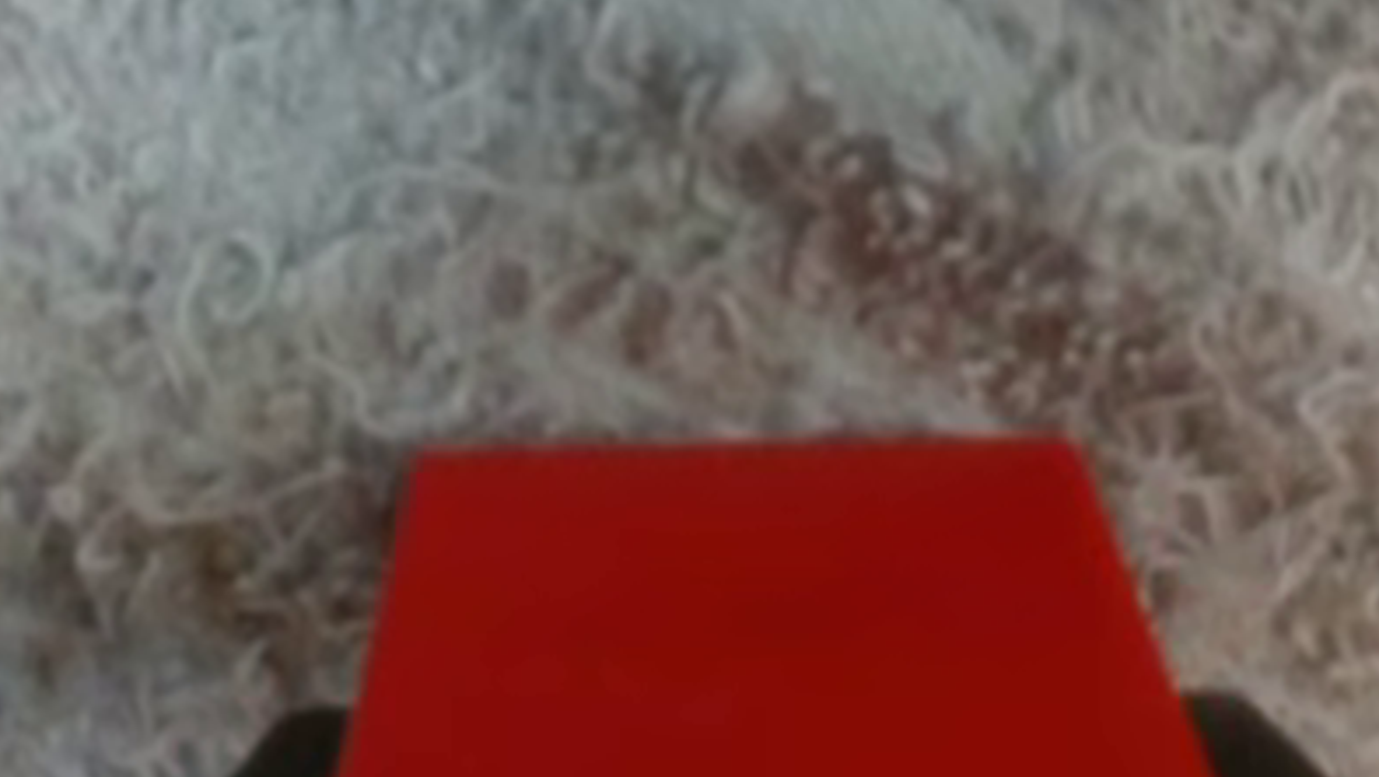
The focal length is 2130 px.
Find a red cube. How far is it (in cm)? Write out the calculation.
Location: (768, 698)
Opposite edges: (348, 736), (1195, 736)
Apparent span = 1195 - 348 = 847 px
Actual span ~ 3.5 cm
Depth = focal length * actual span / apparent span = 2130 * 3.5 / 847 = 8.8 cm
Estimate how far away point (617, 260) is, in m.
0.12
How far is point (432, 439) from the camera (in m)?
0.12
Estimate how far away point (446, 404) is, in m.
0.12
